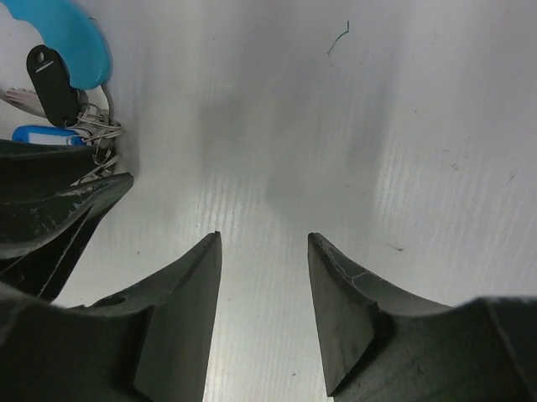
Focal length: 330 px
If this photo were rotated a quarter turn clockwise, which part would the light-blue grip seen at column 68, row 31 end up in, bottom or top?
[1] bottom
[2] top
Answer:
2
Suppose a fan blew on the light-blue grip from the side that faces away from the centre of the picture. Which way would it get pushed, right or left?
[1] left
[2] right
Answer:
2
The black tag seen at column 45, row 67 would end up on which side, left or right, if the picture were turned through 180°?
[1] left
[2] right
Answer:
2
